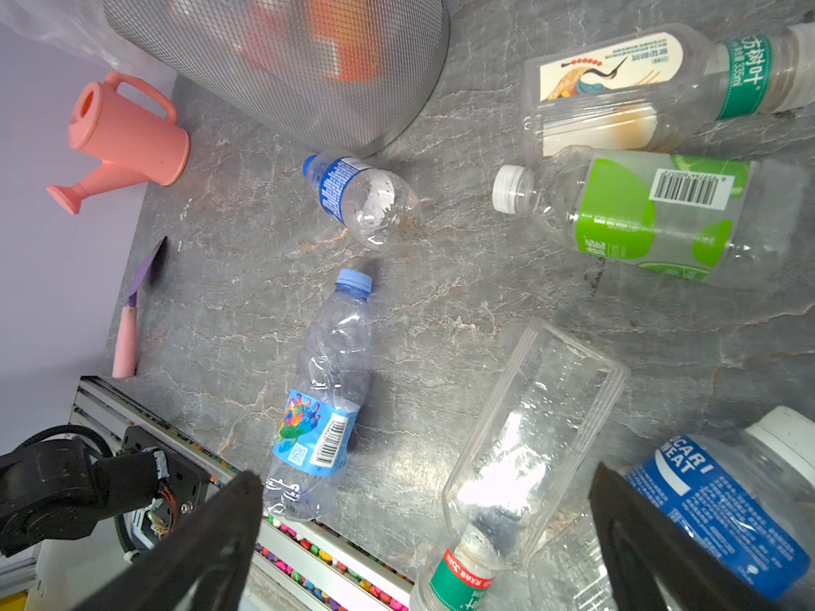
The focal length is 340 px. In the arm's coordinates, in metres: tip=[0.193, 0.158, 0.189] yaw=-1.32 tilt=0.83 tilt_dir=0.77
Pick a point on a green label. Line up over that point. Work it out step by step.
Green label: at (748, 49)
Going straight down, the gripper lands at: (520, 432)
Offset right in the image ≈ 0.136 m
Offset up in the image ≈ 0.193 m
Image right, in the arm's axes = (cos(yaw), sin(yaw)) = (cos(-1.32), sin(-1.32)) = (0.248, -0.969)
Image up, in the arm's axes = (-sin(yaw), cos(yaw)) = (0.969, 0.248)
Move = offset right × image right + offset up × image up = 0.136 × (0.248, -0.969) + 0.193 × (0.969, 0.248) = (0.221, -0.084) m
New position = tip + move = (0.193, 0.158) + (0.221, -0.084) = (0.414, 0.074) m
Length of the move = √(0.221² + (-0.084)²) = 0.236 m
Already lined up (within 0.02 m)? 0.236 ≥ 0.02, so no
